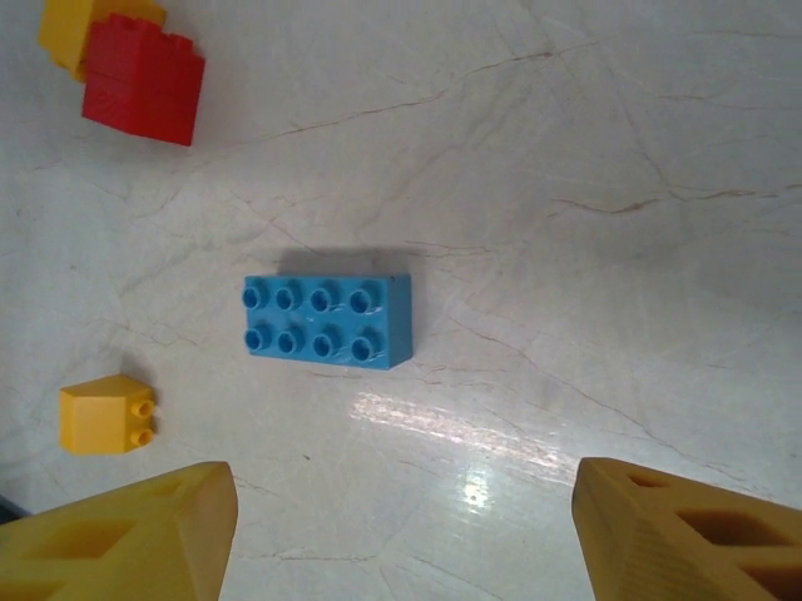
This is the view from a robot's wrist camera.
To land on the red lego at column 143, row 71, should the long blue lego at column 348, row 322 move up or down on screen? up
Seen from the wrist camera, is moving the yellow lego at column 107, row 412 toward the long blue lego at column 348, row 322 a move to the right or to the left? right
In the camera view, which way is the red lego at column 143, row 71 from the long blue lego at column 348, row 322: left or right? left
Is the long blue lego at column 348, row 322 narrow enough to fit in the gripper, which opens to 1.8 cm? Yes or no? No.
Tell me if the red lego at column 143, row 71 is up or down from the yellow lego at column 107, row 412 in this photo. up
